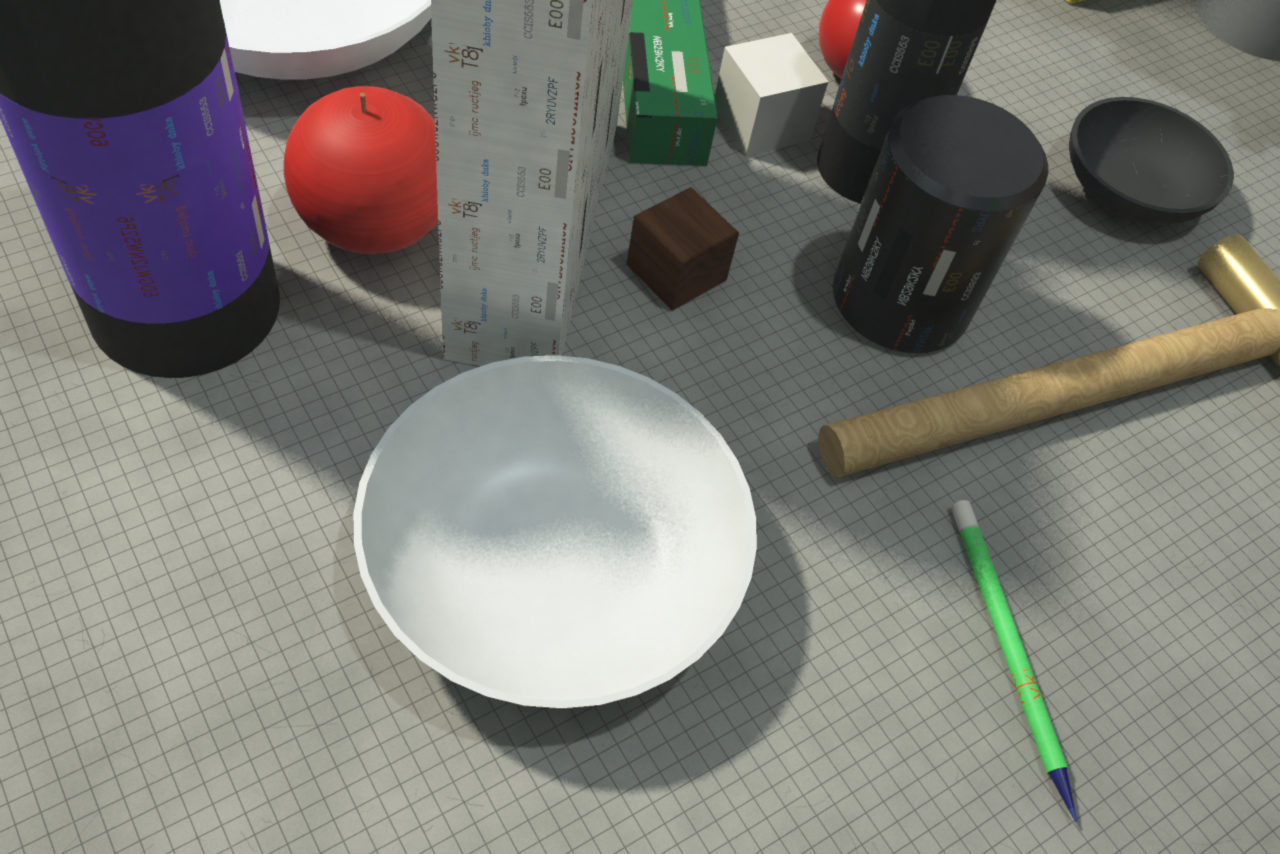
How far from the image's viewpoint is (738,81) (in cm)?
66.0

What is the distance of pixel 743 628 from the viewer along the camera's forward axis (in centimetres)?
51.3

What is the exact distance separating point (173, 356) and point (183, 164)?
0.367ft

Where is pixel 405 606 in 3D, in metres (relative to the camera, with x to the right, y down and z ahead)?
(-0.093, 0.071, 0.475)

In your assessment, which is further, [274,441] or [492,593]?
[274,441]

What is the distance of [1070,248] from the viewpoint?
66.6cm

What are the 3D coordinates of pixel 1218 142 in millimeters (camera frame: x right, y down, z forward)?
(332, -163, 687)

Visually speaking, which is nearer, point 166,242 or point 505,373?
point 166,242

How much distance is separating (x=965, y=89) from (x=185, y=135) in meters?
0.477

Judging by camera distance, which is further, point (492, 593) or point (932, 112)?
point (932, 112)

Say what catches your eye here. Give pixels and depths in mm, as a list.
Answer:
- bowl (555,531): 524 mm

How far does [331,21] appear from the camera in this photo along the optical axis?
0.695 m

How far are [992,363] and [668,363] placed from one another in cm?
16.8

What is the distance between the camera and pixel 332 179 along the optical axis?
549 mm

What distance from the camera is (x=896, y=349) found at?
0.604 m

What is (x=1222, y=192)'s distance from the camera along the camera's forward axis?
2.176 ft

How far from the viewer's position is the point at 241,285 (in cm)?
52.8

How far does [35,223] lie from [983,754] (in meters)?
0.509
